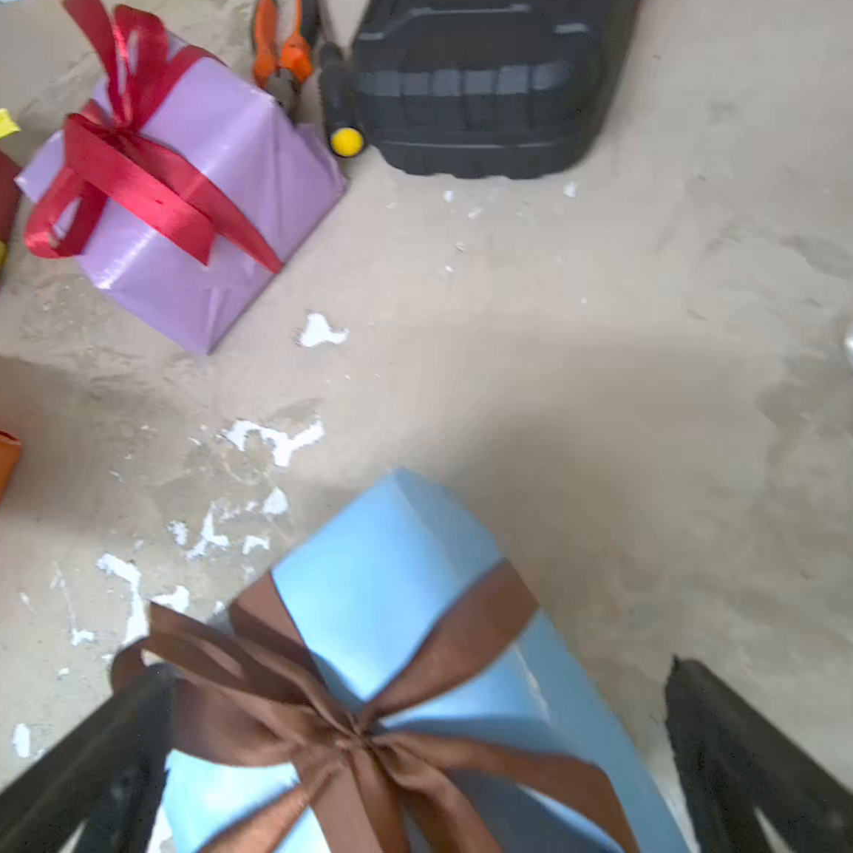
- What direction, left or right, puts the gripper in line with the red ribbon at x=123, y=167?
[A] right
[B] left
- B
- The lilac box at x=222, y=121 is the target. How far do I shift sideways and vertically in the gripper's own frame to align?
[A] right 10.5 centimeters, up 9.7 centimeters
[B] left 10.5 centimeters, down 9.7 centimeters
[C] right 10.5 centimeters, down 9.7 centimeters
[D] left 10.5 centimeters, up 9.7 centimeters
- D
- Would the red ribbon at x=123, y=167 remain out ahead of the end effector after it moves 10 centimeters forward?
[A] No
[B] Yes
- B
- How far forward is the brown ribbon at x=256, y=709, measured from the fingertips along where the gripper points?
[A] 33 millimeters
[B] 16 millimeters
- A
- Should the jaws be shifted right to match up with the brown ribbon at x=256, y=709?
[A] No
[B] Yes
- A
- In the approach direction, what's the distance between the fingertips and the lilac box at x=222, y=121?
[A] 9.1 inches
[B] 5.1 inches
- A
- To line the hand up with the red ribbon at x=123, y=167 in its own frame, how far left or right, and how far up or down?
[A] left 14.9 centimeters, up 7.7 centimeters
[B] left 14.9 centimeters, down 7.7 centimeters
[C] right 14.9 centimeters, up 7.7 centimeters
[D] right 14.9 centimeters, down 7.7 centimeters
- A
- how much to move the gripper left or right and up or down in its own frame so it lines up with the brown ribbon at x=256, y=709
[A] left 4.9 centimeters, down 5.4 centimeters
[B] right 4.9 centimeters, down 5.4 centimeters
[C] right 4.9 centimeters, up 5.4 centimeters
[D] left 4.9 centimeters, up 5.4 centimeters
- A
